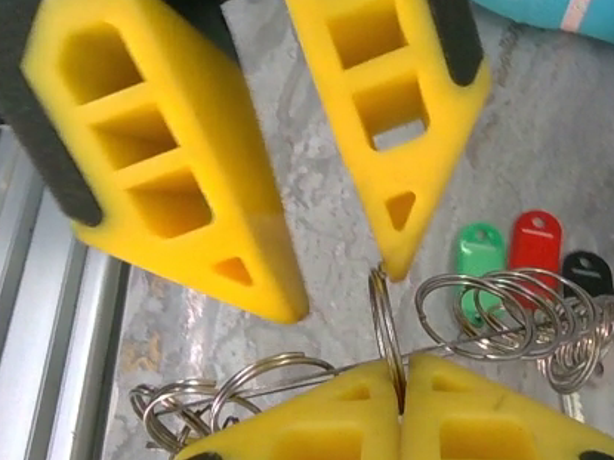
[INFO] the green tag at [483, 252] offset from fingertips along pointing direction: 6 inches.
[INFO] jaw tip to the red tag at [537, 230] distance: 7 inches.
[INFO] left or right from the jaws to the green tag at [483, 252]: Right.
